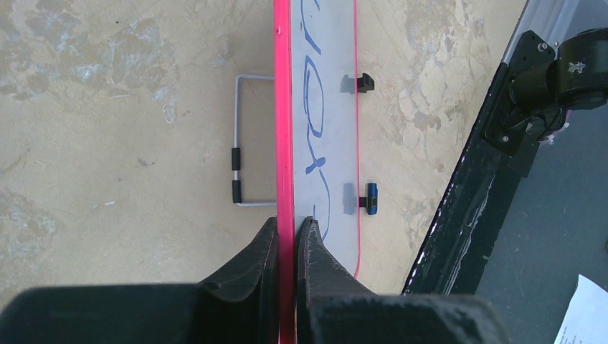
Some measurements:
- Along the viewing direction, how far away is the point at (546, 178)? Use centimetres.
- 50.1 centimetres
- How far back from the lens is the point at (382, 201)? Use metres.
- 0.417 metres
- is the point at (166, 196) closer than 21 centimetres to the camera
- no
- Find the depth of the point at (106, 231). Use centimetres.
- 31.8 centimetres
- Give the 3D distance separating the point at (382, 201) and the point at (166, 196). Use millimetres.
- 268 millimetres
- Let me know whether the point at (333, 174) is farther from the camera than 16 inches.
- no
